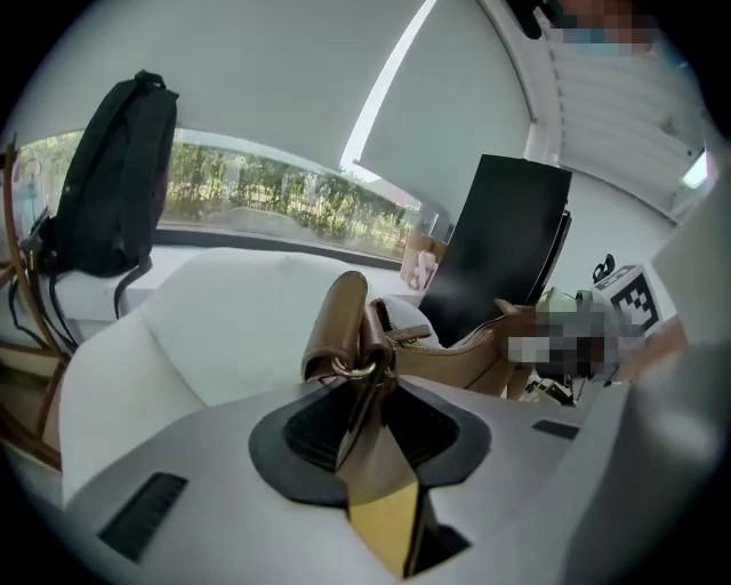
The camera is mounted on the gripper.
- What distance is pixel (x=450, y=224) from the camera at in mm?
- 1006 mm
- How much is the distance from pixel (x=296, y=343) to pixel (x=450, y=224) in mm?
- 1118 mm
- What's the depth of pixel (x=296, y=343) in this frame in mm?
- 296 mm
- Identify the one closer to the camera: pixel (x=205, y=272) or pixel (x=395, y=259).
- pixel (x=205, y=272)
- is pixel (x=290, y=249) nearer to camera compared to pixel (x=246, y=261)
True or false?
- false
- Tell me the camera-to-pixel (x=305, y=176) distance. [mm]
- 595 mm
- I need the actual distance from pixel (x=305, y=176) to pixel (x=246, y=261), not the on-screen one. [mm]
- 533 mm
